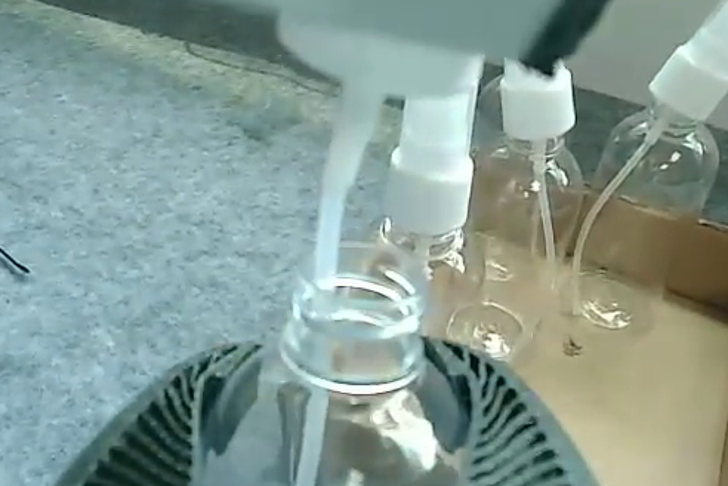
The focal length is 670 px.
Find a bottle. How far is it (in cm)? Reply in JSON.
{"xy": [659, 160], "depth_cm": 24.6}
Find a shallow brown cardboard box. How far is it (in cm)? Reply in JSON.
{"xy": [675, 412], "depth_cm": 26.0}
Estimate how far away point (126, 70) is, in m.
0.463
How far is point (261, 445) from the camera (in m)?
0.102
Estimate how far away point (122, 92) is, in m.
0.439
